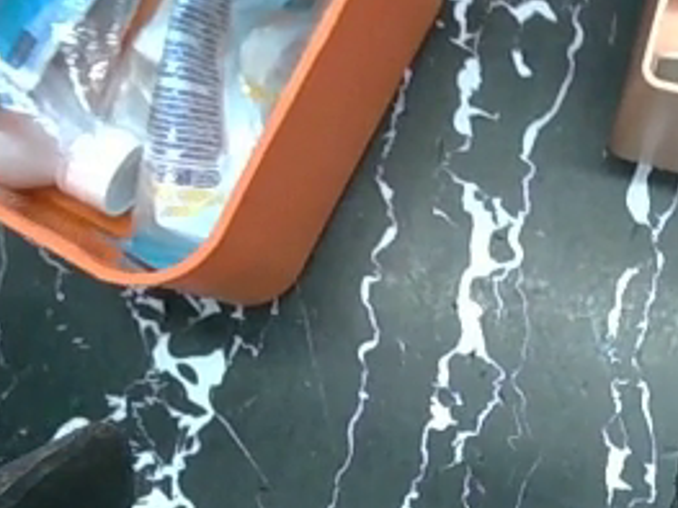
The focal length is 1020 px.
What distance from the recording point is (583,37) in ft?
1.223

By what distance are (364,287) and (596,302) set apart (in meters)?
0.084

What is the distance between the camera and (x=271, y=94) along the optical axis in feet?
1.125

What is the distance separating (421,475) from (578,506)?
57 millimetres

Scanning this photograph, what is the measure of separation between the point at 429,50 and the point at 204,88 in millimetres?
99

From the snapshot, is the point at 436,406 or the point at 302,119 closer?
the point at 302,119

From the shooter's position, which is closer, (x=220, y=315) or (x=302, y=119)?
(x=302, y=119)

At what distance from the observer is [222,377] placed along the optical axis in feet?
1.233

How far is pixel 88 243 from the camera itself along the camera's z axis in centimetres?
35.2

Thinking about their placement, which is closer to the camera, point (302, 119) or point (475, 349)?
point (302, 119)

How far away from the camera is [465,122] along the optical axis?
375 mm

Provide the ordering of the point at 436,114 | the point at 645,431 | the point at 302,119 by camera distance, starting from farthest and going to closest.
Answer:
the point at 436,114 → the point at 645,431 → the point at 302,119

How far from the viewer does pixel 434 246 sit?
37.1 cm

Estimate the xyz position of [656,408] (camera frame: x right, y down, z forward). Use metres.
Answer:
(0.114, 0.055, 0.351)

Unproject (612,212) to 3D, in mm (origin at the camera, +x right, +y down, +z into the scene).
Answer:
(99, -15, 363)

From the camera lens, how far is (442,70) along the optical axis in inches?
14.92

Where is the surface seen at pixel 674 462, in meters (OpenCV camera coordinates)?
(0.120, 0.074, 0.347)

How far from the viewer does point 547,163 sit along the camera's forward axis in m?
0.369

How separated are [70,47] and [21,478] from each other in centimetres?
24.7

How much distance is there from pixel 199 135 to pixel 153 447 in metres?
0.123

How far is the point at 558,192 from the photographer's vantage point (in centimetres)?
36.7

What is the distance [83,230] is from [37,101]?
5.1 centimetres

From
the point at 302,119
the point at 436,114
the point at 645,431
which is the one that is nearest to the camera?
the point at 302,119
